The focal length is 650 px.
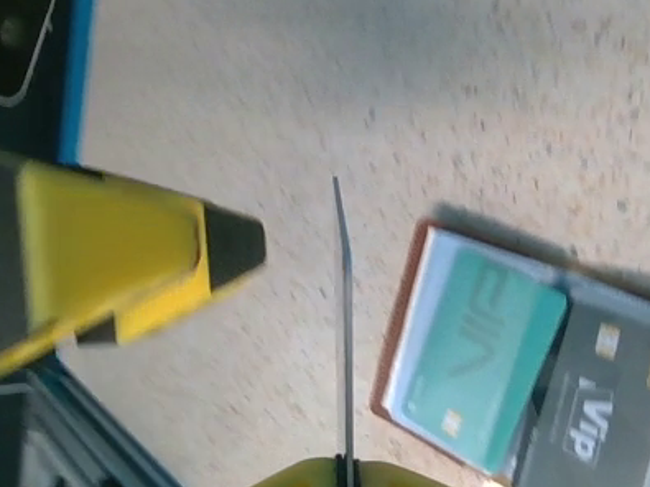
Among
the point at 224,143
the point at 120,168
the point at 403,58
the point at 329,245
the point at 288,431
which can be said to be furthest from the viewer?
the point at 120,168

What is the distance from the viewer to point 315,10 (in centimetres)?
38.4

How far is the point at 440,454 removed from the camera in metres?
0.311

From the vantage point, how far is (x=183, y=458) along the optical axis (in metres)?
0.491

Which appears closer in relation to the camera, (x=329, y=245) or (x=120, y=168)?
(x=329, y=245)

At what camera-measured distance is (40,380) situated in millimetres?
723

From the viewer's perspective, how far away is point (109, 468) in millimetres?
586

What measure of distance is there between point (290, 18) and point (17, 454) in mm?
629

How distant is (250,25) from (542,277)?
271 millimetres

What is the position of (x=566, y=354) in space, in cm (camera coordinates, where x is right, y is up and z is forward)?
(9.6, -4.4, 25.1)

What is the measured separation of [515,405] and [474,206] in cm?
9.2

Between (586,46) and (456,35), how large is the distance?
6.8 centimetres

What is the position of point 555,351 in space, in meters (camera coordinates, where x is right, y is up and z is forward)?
(0.093, -0.043, 0.255)

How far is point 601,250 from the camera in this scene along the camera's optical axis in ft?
0.833

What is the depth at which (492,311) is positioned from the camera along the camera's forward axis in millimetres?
275

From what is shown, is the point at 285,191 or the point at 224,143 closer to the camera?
the point at 285,191

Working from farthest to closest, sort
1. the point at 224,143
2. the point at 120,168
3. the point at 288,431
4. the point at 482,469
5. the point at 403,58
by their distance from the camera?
the point at 120,168, the point at 224,143, the point at 288,431, the point at 403,58, the point at 482,469

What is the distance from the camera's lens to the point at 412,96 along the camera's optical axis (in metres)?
0.328

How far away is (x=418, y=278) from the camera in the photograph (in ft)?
1.000

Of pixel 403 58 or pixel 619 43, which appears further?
pixel 403 58

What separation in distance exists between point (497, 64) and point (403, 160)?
0.068 meters

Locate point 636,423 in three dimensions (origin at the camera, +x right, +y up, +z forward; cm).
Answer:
(11.1, -6.5, 22.5)

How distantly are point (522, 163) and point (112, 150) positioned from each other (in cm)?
41.5
